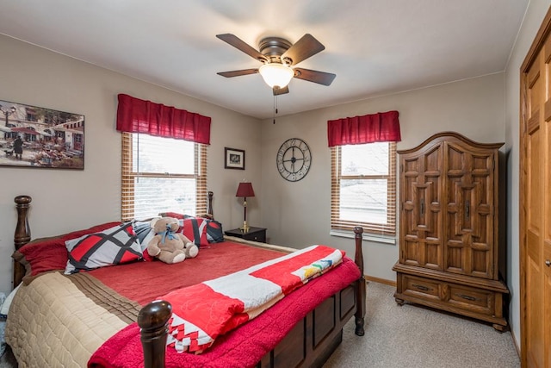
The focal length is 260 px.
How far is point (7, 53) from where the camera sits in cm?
221

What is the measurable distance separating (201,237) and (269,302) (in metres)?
1.75

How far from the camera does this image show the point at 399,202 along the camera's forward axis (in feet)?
10.1

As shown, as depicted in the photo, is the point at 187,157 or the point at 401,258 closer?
the point at 401,258

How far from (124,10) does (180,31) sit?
40 cm

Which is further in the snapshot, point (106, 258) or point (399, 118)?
point (399, 118)

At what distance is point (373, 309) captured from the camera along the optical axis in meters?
2.86

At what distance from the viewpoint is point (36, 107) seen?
7.70ft

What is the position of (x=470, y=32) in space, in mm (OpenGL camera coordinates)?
(1586, 1233, -2105)

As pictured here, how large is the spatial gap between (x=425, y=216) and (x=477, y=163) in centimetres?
73

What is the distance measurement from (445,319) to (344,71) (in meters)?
2.80

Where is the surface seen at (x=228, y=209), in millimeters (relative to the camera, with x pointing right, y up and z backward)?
(-769, -423, -4242)

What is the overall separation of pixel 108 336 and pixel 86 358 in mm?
103

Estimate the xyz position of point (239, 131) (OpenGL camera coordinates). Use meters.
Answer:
(-0.62, 0.90, -4.46)

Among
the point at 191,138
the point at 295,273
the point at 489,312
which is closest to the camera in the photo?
the point at 295,273

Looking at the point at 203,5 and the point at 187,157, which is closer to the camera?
the point at 203,5

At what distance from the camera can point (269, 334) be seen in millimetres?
1295

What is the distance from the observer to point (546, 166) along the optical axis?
4.67 feet

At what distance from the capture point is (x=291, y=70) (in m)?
2.11

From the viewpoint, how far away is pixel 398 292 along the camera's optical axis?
9.84ft

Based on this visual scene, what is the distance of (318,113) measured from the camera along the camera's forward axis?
4172 millimetres

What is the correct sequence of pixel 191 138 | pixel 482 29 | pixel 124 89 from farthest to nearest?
pixel 191 138 → pixel 124 89 → pixel 482 29

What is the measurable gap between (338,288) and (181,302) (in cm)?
122
